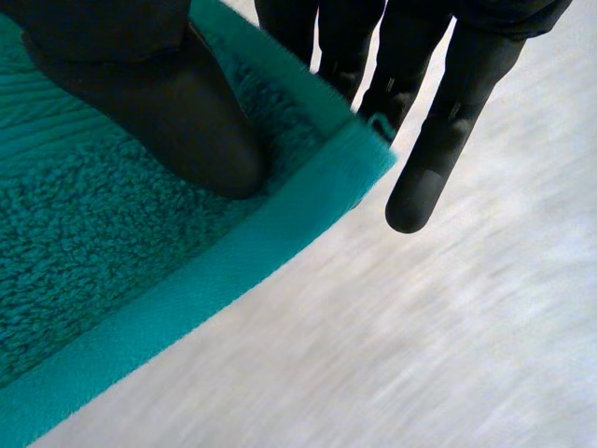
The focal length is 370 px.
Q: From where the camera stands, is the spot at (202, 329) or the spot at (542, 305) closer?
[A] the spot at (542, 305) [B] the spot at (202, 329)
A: B
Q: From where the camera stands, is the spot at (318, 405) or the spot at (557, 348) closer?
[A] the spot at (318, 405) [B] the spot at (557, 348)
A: A
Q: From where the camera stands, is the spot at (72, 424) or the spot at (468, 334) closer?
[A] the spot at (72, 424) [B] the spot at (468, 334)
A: A
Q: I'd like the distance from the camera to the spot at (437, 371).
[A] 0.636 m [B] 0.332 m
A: A
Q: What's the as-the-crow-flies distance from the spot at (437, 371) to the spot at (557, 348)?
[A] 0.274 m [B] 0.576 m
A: A
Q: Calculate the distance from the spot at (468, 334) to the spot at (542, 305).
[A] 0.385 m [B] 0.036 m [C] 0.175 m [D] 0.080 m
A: C
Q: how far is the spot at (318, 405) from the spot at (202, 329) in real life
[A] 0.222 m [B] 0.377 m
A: A
